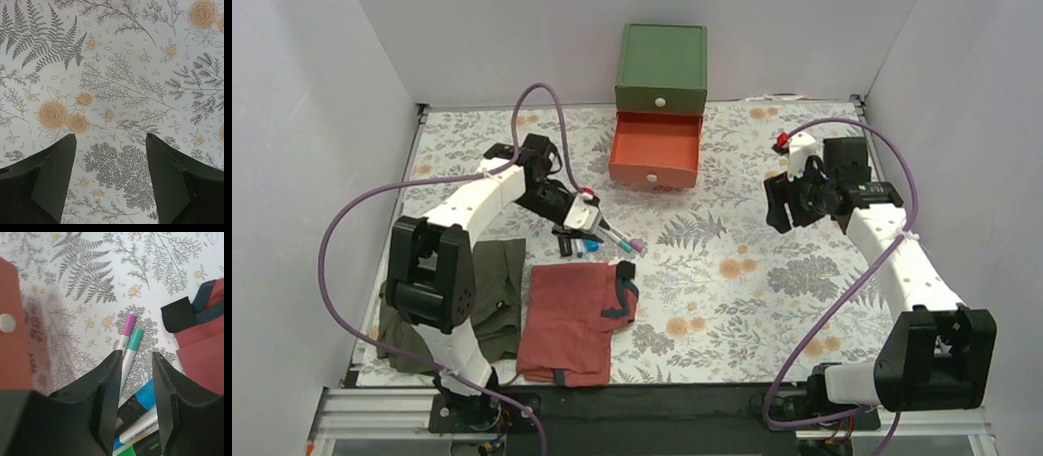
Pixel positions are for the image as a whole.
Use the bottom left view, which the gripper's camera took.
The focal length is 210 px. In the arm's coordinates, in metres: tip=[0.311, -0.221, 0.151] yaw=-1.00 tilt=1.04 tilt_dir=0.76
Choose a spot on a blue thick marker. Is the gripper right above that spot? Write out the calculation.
Blue thick marker: pixel (146, 395)
Going straight down, the gripper lands at: (168, 357)
Error right in the picture ≈ -0.025 m
Error up in the picture ≈ -0.048 m
Picture right, in the arm's axes = (cos(yaw), sin(yaw)) = (cos(-1.00), sin(-1.00)) = (0.540, -0.841)
Picture up, in the arm's axes = (-sin(yaw), cos(yaw)) = (0.841, 0.540)
Move = error right · picture right + error up · picture up = -0.025 · (0.540, -0.841) + (-0.048) · (0.841, 0.540) = (-0.054, -0.005) m
Goal = tip + move = (0.311, -0.221) + (-0.054, -0.005) = (0.257, -0.226) m
Length of the move = √((-0.054)² + (-0.005)²) = 0.054 m
Lined up (within 0.02 m)? 0.054 ≥ 0.02, so no
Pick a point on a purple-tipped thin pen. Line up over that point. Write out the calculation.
Purple-tipped thin pen: pixel (129, 323)
Going straight down, the gripper lands at: (168, 357)
Error right in the picture ≈ -0.050 m
Error up in the picture ≈ 0.045 m
Picture right, in the arm's axes = (cos(yaw), sin(yaw)) = (cos(-1.00), sin(-1.00)) = (0.540, -0.841)
Picture up, in the arm's axes = (-sin(yaw), cos(yaw)) = (0.841, 0.540)
Move = error right · picture right + error up · picture up = -0.050 · (0.540, -0.841) + 0.045 · (0.841, 0.540) = (0.011, 0.066) m
Goal = tip + move = (0.311, -0.221) + (0.011, 0.066) = (0.322, -0.155) m
Length of the move = √(0.011² + 0.066²) = 0.067 m
Already lined up (within 0.02 m)? 0.067 ≥ 0.02, so no
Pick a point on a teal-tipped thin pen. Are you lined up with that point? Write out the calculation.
Teal-tipped thin pen: pixel (135, 338)
Going straight down, the gripper lands at: (168, 357)
Error right in the picture ≈ -0.042 m
Error up in the picture ≈ 0.025 m
Picture right, in the arm's axes = (cos(yaw), sin(yaw)) = (cos(-1.00), sin(-1.00)) = (0.540, -0.841)
Picture up, in the arm's axes = (-sin(yaw), cos(yaw)) = (0.841, 0.540)
Move = error right · picture right + error up · picture up = -0.042 · (0.540, -0.841) + 0.025 · (0.841, 0.540) = (-0.002, 0.049) m
Goal = tip + move = (0.311, -0.221) + (-0.002, 0.049) = (0.309, -0.172) m
Length of the move = √((-0.002)² + 0.049²) = 0.049 m
Lined up (within 0.02 m)? 0.049 ≥ 0.02, so no
